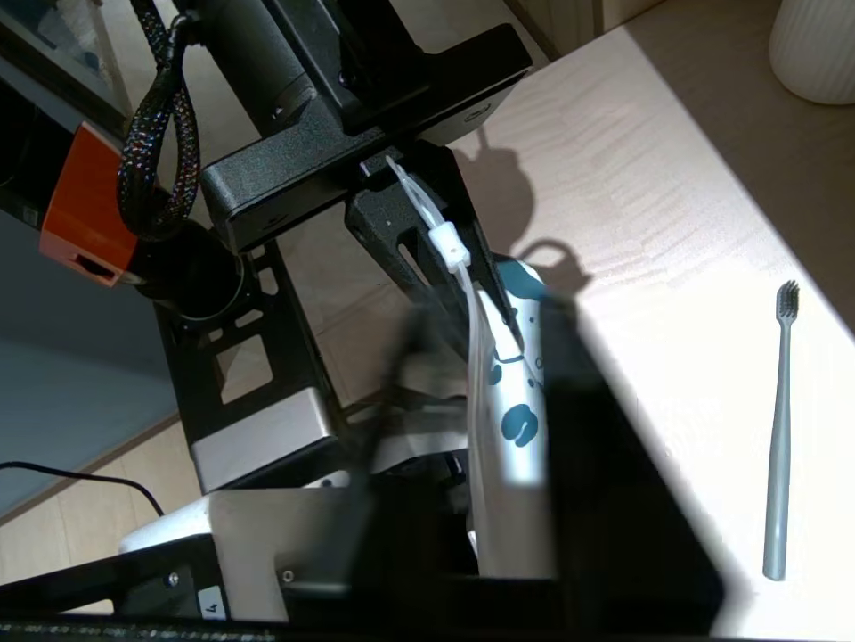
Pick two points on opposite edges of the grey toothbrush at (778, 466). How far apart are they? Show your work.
Physical size ~ 17.9 cm
Edges: (773, 580), (788, 281)
Apparent size = sqrt((788 - 773)**2 + (580 - 281)**2) = 299 px
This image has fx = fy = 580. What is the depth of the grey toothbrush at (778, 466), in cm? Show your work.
Distance = focal length * physical size / apparent size = 580 * 17.9 / 299 = 34.7 cm
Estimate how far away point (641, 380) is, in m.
0.380
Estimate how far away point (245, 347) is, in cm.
59.6
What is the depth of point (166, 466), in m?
1.341
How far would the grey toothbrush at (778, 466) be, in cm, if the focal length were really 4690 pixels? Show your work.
Distance = focal length * physical size / apparent size = 4690 * 17.9 / 299 = 280.8 cm
